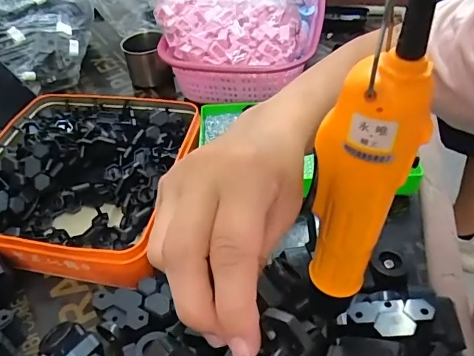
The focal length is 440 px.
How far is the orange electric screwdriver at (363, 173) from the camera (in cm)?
22.8
